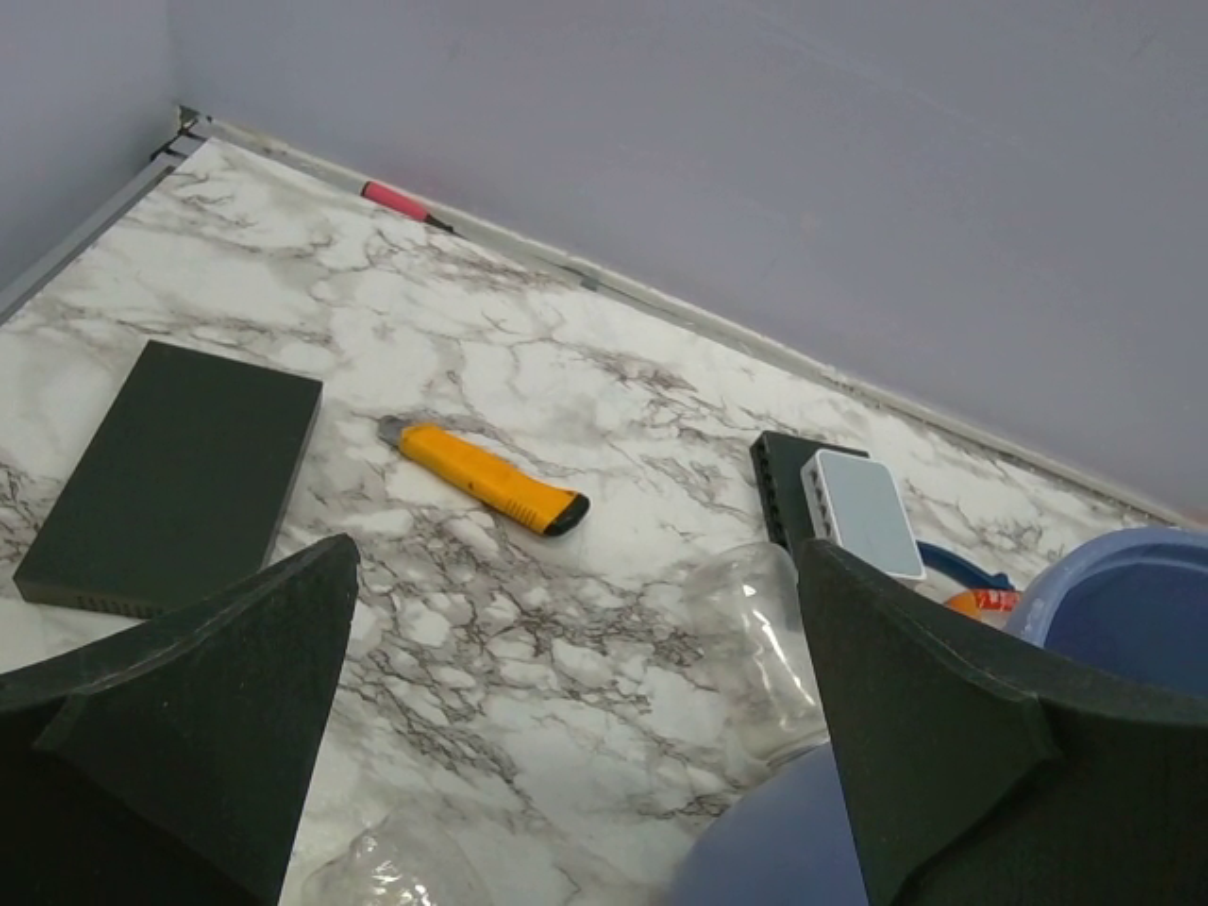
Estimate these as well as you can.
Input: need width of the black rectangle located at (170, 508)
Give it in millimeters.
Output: approx. 102 mm
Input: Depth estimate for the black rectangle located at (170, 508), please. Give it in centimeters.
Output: approx. 37.7 cm
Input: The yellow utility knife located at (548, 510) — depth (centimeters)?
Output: approx. 46.2 cm
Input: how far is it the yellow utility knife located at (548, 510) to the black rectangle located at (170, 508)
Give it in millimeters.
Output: approx. 206 mm
